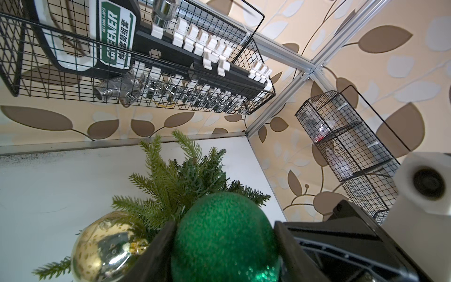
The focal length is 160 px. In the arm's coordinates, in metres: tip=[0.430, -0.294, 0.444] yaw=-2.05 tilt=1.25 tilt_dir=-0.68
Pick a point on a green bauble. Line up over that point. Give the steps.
Green bauble: at (224, 234)
Spot straight below the gripper: (225, 229)
Offset right in the image ≈ -0.014 m
Offset up in the image ≈ -0.008 m
Image right, in the arm's axes = (cos(yaw), sin(yaw)) = (cos(-2.05), sin(-2.05)) = (-0.461, -0.887)
Image up, in the arm's axes = (-sin(yaw), cos(yaw)) = (0.887, -0.461)
Move = offset right · image right + offset up · image up = -0.014 · (-0.461, -0.887) + (-0.008) · (0.887, -0.461) = (-0.001, 0.016) m
Target = tip + move = (0.430, -0.294) + (-0.001, 0.016) = (0.429, -0.278) m
Length of the move = √((-0.001)² + 0.016²) = 0.016 m
Lined up already (within 0.02 m)? 0.016 < 0.02, so yes
